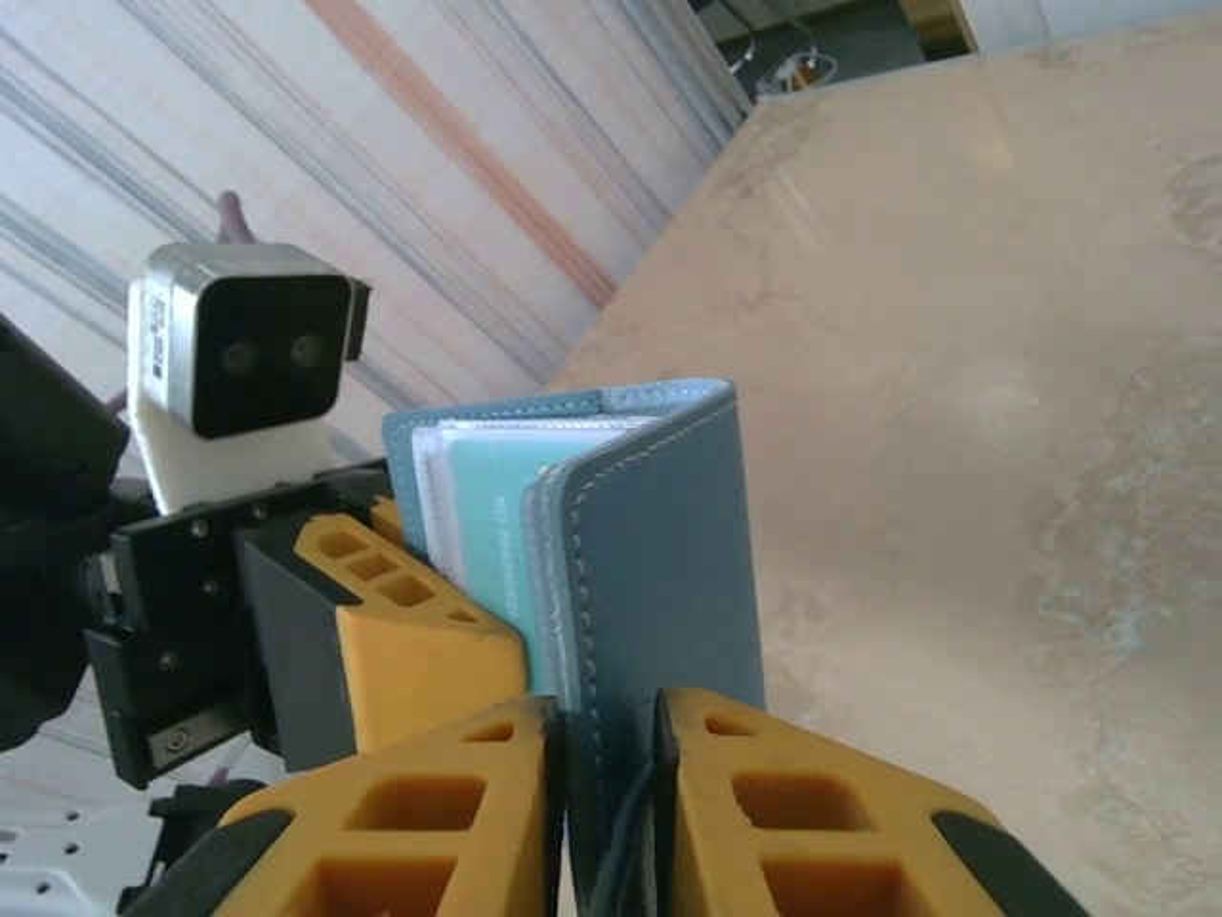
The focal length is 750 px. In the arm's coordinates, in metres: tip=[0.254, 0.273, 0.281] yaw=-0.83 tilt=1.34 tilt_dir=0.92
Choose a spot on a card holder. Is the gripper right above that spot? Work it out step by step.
Card holder: pixel (638, 543)
Spot straight below the gripper: (611, 725)
Error right in the image ≈ 0.012 m
Error up in the image ≈ 0.018 m
Image right, in the arm's axes = (cos(yaw), sin(yaw)) = (cos(-0.83), sin(-0.83)) = (0.675, -0.738)
Image up, in the arm's axes = (-sin(yaw), cos(yaw)) = (0.738, 0.675)
Move = error right · image right + error up · image up = 0.012 · (0.675, -0.738) + 0.018 · (0.738, 0.675) = (0.021, 0.003) m
New position = tip + move = (0.254, 0.273) + (0.021, 0.003) = (0.275, 0.276) m
Distance to move = √(0.021² + 0.003²) = 0.021 m
Lined up (within 0.02 m)? 0.021 ≥ 0.02, so no
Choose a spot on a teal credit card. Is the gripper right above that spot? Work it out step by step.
Teal credit card: pixel (478, 467)
Spot straight below the gripper: (611, 725)
Error right in the image ≈ -0.035 m
Error up in the image ≈ 0.067 m
Image right, in the arm's axes = (cos(yaw), sin(yaw)) = (cos(-0.83), sin(-0.83)) = (0.675, -0.738)
Image up, in the arm's axes = (-sin(yaw), cos(yaw)) = (0.738, 0.675)
Move = error right · image right + error up · image up = -0.035 · (0.675, -0.738) + 0.067 · (0.738, 0.675) = (0.026, 0.071) m
New position = tip + move = (0.254, 0.273) + (0.026, 0.071) = (0.280, 0.344) m
Distance to move = √(0.026² + 0.071²) = 0.076 m
Lined up (within 0.02 m)? 0.076 ≥ 0.02, so no
